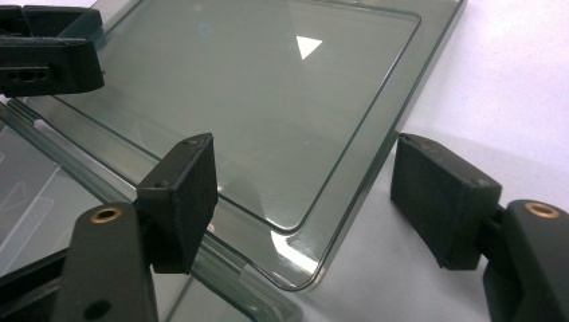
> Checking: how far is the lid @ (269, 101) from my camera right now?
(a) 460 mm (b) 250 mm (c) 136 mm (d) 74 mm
(c)
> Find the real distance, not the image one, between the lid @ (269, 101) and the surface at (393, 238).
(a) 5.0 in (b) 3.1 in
(b)
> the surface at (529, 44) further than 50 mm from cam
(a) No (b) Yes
(b)
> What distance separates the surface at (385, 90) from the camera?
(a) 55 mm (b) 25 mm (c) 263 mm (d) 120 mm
(d)
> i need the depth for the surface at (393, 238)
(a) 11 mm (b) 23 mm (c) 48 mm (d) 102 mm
(d)
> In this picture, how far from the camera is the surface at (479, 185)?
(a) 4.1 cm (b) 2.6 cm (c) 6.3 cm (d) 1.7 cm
(c)
